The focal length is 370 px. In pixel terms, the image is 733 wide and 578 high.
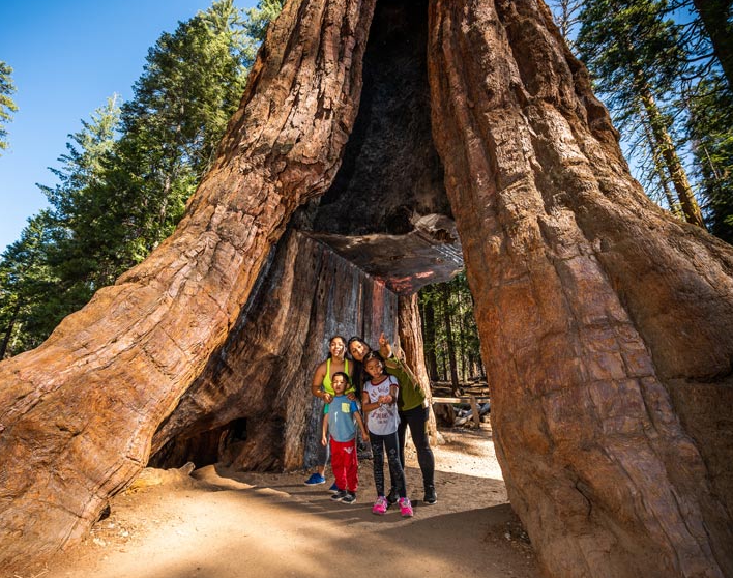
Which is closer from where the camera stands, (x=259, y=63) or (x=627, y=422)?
(x=627, y=422)

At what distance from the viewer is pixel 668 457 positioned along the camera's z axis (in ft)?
7.44

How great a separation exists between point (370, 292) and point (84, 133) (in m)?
28.7

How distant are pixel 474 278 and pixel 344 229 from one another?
4.85 m

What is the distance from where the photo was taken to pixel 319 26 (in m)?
6.25

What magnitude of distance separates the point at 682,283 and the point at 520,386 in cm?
134

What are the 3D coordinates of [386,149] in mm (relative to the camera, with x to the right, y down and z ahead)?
(461, -3198, 8443)

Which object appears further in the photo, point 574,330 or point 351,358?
point 351,358

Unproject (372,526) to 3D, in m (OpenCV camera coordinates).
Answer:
(0.05, 2.14, 3.28)

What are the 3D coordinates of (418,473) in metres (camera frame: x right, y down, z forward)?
(0.84, 2.98, 5.88)

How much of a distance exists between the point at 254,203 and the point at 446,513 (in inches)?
157

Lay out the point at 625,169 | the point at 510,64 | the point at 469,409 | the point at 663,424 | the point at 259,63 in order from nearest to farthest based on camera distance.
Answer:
the point at 663,424 → the point at 625,169 → the point at 510,64 → the point at 259,63 → the point at 469,409

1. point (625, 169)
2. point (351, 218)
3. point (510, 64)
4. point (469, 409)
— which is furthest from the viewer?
point (469, 409)

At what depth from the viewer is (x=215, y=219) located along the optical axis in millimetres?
4168

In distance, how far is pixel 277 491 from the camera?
15.0ft

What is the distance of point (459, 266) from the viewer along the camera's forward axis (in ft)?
27.3

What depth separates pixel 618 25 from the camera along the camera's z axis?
9192 mm

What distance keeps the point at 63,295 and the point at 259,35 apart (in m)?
13.0

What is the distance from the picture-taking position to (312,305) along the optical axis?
6781mm

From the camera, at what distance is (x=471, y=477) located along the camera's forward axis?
6089mm

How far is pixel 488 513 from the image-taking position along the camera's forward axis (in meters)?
3.36

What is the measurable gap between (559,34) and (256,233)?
5443 mm
